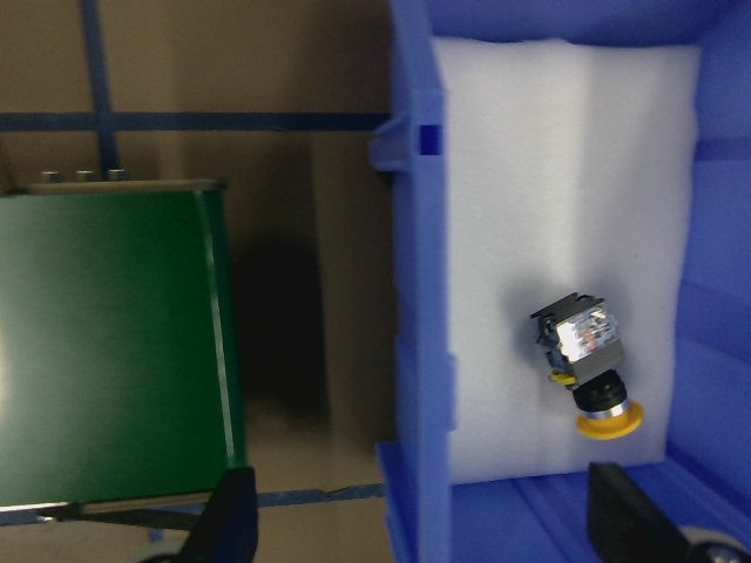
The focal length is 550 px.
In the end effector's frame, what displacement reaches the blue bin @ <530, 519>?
Right by 76 mm, down by 96 mm, forward by 144 mm.

